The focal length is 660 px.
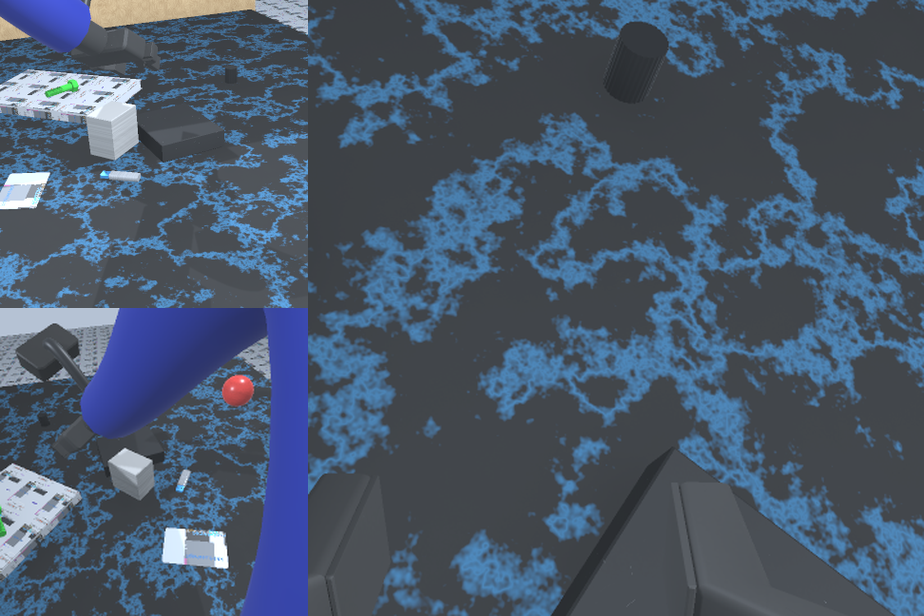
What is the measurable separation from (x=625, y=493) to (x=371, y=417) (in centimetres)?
8.7

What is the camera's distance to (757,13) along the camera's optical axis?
37.0 centimetres

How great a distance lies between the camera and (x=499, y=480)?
21.3 centimetres

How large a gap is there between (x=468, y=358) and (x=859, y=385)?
156 mm

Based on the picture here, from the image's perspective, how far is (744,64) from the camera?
0.346 metres

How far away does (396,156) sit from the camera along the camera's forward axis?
0.849ft

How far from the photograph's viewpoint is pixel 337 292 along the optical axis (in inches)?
8.90

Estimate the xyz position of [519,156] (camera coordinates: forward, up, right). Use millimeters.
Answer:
(277, 64, -40)

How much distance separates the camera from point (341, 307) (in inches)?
8.81

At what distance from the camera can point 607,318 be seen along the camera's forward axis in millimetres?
253

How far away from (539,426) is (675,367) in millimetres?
58

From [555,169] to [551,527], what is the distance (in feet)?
0.476

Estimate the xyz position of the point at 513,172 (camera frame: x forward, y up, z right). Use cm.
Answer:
(27.2, 5.6, -4.2)

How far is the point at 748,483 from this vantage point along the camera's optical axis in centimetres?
23.8

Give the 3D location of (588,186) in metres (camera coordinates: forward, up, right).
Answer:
(0.279, 0.051, -0.012)

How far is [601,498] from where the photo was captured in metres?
0.220
